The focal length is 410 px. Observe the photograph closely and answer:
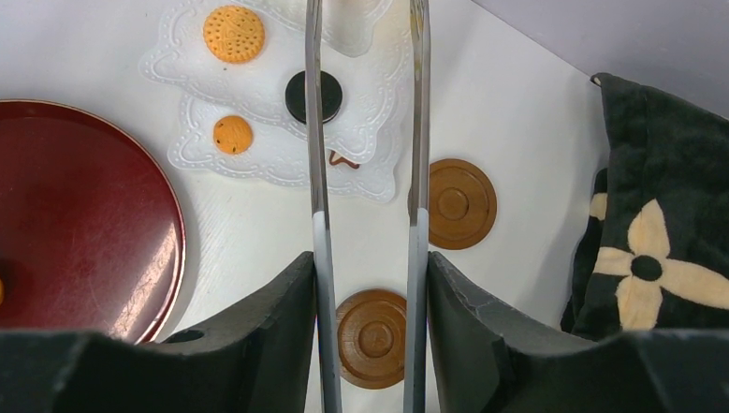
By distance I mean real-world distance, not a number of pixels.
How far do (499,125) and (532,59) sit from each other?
106 mm

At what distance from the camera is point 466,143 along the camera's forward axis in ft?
1.646

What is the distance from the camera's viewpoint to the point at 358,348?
447 millimetres

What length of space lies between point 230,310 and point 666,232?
44.1 cm

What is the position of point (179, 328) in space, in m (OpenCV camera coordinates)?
(-0.195, 0.129, 0.429)

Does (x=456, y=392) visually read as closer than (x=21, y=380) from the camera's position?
No

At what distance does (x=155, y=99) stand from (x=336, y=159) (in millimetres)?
207

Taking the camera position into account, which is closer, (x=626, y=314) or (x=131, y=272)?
(x=626, y=314)

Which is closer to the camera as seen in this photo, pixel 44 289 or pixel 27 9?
pixel 44 289

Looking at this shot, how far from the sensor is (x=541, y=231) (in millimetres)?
505

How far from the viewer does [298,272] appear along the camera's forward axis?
0.118 m

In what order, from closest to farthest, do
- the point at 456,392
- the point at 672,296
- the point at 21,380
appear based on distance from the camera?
1. the point at 21,380
2. the point at 456,392
3. the point at 672,296

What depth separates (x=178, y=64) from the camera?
1.068ft

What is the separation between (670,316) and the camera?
1.159 feet

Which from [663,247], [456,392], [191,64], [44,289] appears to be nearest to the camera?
[456,392]

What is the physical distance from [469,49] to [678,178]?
0.279m

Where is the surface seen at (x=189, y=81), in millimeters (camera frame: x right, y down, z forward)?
(-139, -99, 325)

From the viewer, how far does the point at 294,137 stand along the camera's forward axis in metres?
0.465

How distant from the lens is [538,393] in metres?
0.048

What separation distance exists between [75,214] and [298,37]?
0.298 meters

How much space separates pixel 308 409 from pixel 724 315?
1.319ft

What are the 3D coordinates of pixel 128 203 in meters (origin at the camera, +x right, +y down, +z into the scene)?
(-0.248, -0.003, 0.431)

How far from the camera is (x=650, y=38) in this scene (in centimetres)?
44.6
